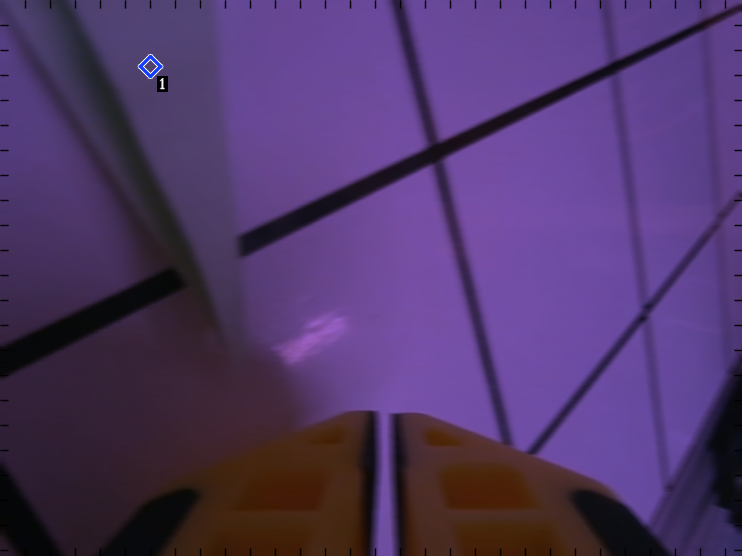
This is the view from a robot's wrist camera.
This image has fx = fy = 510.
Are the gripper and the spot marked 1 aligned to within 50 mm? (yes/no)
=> No.
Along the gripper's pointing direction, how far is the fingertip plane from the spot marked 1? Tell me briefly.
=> Approximately 15 mm.
